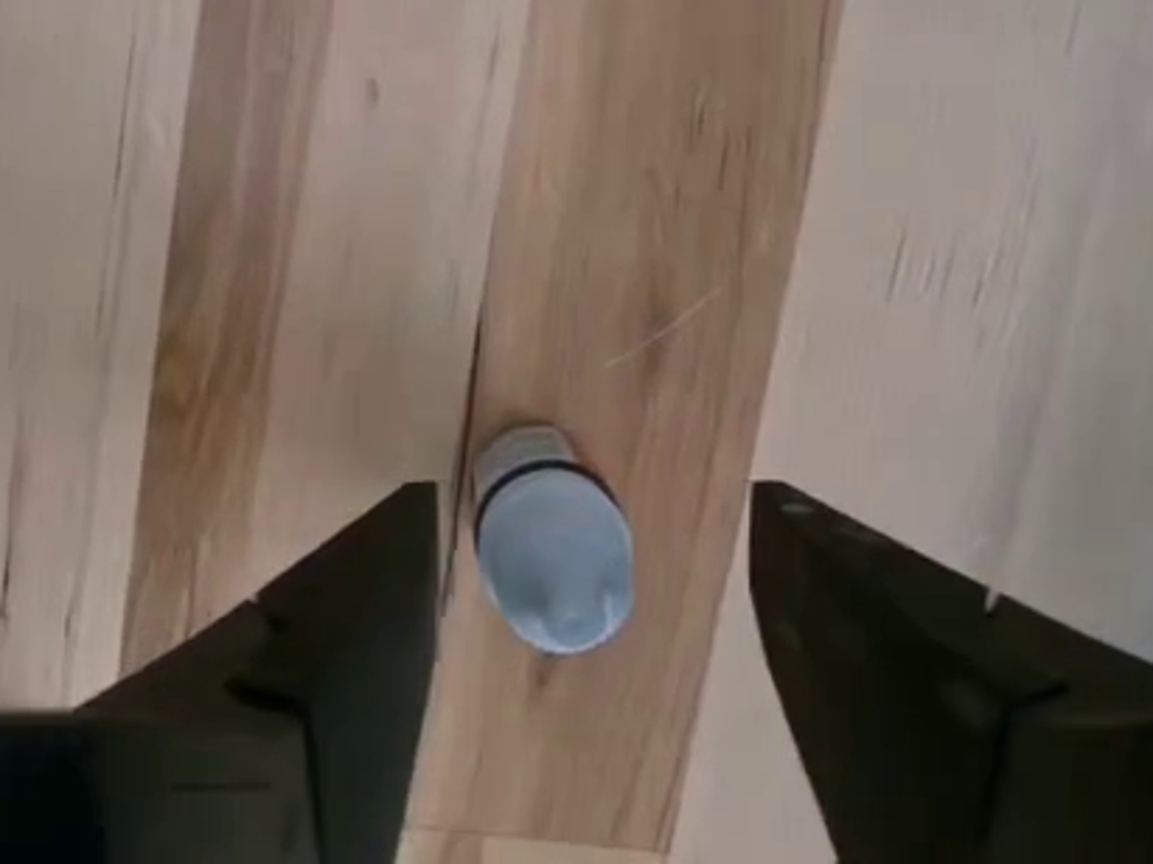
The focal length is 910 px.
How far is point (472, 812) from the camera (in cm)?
14.1
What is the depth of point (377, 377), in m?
0.13
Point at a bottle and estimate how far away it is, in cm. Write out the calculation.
Location: (554, 540)
Endpoints: (477, 543), (628, 536)
Apparent size = sqrt((628 - 477)**2 + (543 - 536)**2) = 151 px
Physical size ~ 1.7 cm
Distance from the camera = focal length * physical size / apparent size = 910 * 1.7 / 151 = 10.2 cm
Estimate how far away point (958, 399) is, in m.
0.14
